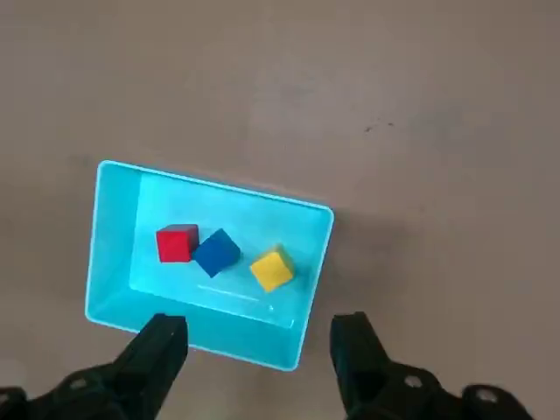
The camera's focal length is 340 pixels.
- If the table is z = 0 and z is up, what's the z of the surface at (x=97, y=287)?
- 7.7 cm
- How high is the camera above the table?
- 52.4 cm
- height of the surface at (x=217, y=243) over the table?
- 4.9 cm
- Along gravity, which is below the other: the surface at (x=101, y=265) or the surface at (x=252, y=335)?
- The surface at (x=252, y=335)
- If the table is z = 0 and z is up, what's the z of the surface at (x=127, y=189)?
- 3.1 cm
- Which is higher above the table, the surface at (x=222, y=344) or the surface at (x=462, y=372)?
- The surface at (x=222, y=344)
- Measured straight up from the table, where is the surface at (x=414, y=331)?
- 0.0 cm
